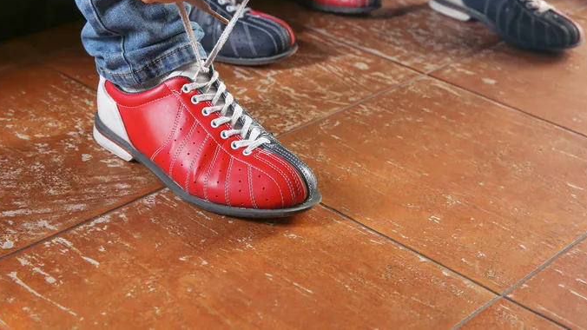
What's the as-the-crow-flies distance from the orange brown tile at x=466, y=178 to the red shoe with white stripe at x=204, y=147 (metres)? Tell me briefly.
Straight line: 0.31 m.

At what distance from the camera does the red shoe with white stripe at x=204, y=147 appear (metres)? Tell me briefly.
Around 1.54 m.

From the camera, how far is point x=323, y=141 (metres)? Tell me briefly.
It's roughly 1.68 m from the lens.

